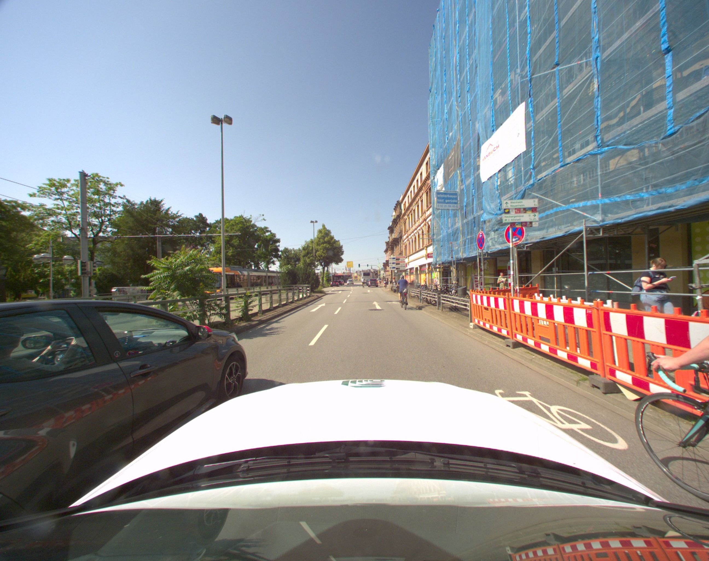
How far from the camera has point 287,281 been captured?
101ft

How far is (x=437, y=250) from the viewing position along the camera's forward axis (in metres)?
21.5

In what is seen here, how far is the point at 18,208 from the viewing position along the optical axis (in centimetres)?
2522

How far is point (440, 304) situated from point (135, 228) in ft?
110

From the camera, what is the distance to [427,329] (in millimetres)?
8074

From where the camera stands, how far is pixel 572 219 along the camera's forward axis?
7.50 m

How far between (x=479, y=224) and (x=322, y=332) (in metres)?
9.92

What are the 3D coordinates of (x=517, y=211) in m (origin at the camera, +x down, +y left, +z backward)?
(-1.59, -3.79, -6.38)

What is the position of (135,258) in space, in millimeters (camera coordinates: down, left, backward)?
(-2143, 23976, -28427)

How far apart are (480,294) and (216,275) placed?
8051 millimetres

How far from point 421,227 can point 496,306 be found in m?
28.8

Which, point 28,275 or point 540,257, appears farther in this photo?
point 28,275

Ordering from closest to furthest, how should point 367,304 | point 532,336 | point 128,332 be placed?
point 128,332 < point 532,336 < point 367,304

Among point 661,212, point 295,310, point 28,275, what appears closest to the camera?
point 661,212

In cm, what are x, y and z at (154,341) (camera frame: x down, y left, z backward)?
(52, 174, -225)

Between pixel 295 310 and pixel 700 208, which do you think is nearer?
pixel 700 208

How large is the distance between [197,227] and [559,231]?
86544 millimetres

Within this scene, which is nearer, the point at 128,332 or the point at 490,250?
the point at 128,332

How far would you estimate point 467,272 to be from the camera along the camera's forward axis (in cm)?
2030

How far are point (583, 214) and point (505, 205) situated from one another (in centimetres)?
258

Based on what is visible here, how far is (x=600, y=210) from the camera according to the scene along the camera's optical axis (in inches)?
261

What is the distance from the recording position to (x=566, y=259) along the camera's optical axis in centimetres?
1187

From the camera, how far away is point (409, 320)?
9.99 metres
